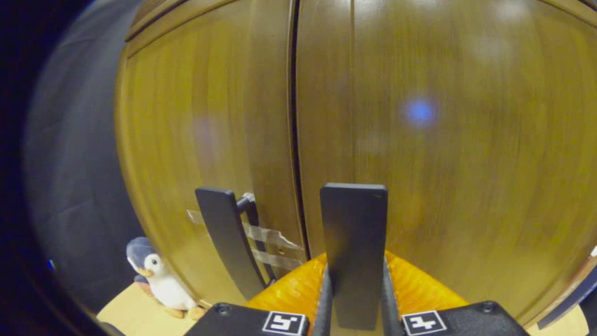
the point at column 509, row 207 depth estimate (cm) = 9.8
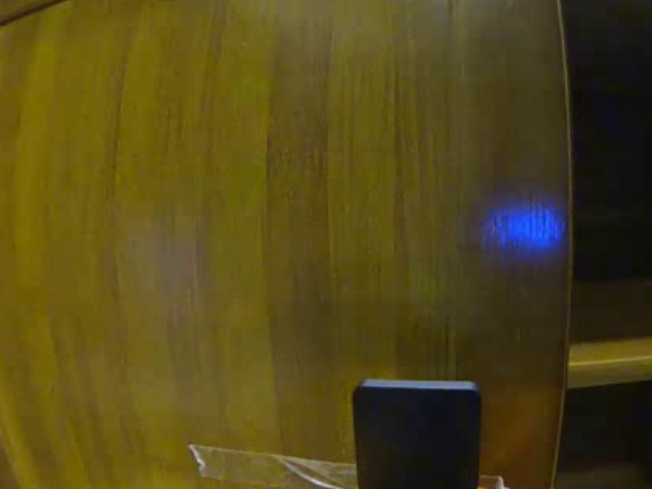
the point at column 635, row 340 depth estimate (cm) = 19.6
